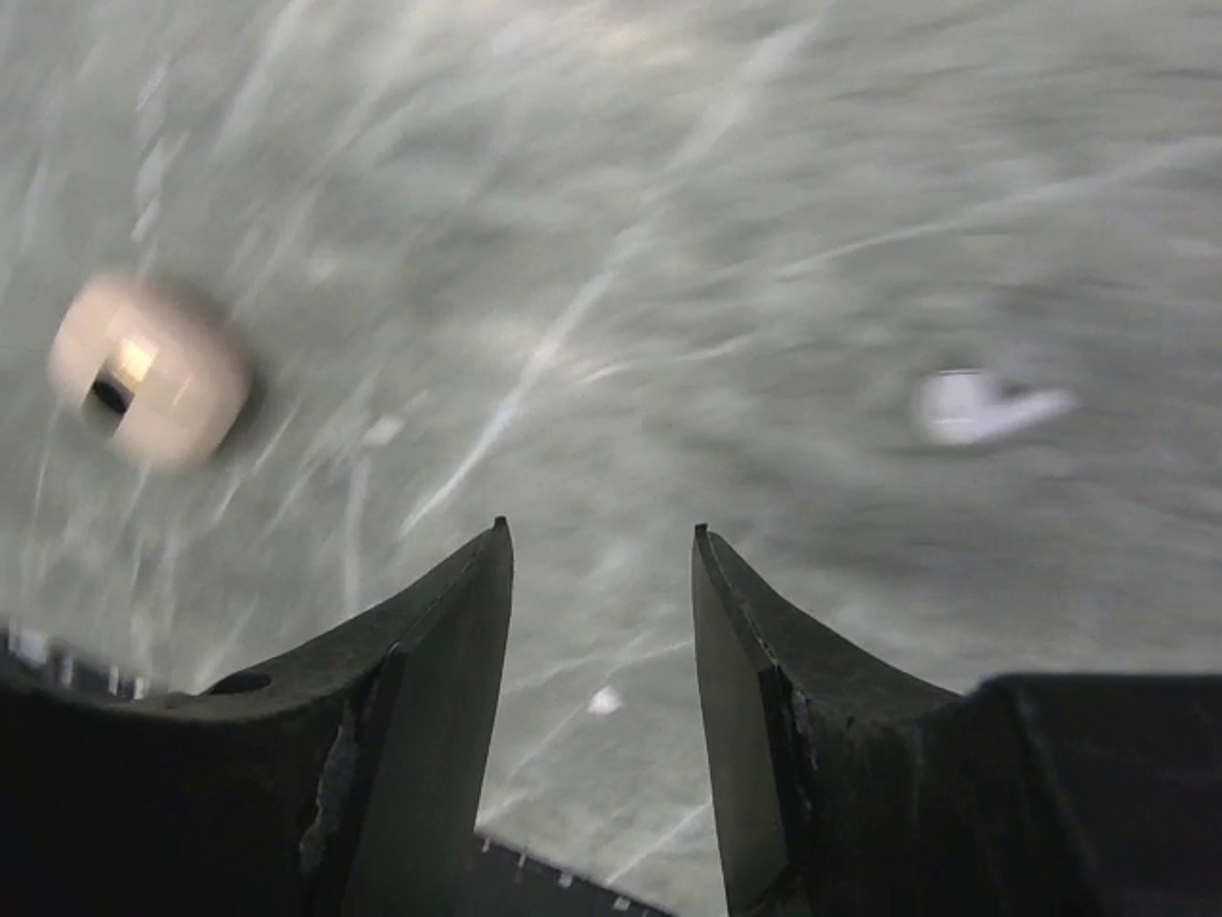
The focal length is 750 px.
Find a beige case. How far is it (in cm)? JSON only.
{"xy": [146, 363], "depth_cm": 20.6}
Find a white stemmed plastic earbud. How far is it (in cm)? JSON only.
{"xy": [965, 409], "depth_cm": 18.4}
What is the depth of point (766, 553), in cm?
20.7
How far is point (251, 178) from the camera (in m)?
0.207
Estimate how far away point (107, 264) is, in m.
0.226
